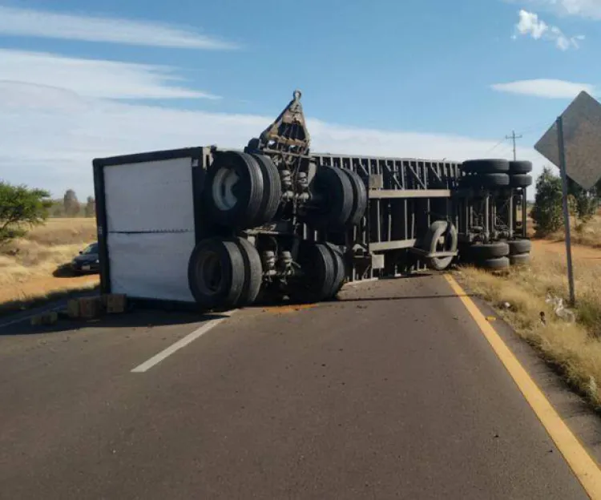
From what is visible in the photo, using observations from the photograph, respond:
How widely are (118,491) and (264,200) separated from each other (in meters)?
7.51

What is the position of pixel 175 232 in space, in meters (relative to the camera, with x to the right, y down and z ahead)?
(-2.30, -0.32, 12.13)

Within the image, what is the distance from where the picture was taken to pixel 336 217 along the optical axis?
43.0ft

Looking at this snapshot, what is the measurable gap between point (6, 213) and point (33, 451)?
38.0 meters

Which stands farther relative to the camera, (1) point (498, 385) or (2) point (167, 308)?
(2) point (167, 308)

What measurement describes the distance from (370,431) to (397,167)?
44.1 feet

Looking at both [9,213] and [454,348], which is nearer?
[454,348]

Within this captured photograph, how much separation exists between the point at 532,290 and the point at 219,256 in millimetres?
6490

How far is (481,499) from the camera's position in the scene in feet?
12.3

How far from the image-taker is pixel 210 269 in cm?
1130

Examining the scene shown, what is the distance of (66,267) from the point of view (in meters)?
29.6

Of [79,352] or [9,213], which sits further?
[9,213]

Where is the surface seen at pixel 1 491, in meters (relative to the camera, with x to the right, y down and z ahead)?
(-1.84, 1.49, 4.07)

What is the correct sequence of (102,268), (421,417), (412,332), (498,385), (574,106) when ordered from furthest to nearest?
(102,268)
(574,106)
(412,332)
(498,385)
(421,417)

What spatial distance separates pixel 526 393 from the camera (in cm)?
591

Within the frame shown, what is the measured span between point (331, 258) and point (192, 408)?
712 cm

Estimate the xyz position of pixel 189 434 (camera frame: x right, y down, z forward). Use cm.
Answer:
(-84, 139, 499)

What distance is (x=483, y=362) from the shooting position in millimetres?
7148

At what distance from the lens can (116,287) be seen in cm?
1315

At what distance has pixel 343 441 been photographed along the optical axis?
4.73 meters

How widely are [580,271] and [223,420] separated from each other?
14410 millimetres

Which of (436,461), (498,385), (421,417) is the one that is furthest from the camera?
(498,385)

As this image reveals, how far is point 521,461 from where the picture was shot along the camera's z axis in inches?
170
